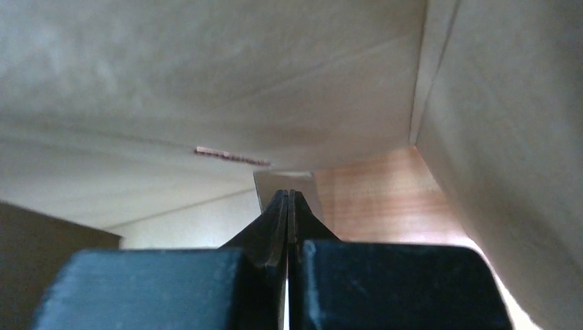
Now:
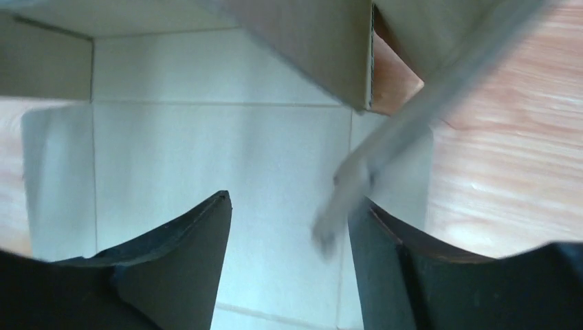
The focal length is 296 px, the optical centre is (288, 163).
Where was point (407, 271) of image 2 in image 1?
on the gripper
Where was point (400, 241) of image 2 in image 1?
on the gripper
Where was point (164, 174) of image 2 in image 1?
out of view
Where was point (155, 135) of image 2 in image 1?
out of view
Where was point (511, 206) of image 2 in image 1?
out of view
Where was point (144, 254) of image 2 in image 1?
on the gripper
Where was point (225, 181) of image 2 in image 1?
out of view
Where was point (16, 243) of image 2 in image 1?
out of view
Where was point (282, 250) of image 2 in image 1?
out of view
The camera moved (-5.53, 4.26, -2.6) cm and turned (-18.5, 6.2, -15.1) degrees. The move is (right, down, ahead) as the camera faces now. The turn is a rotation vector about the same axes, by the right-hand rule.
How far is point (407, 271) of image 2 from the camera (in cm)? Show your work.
In image 1: it moves with the camera, so can't triangulate
Depth by eye ≈ 7.1 cm
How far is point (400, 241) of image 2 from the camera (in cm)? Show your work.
In image 1: it moves with the camera, so can't triangulate
Depth by eye ≈ 8.2 cm
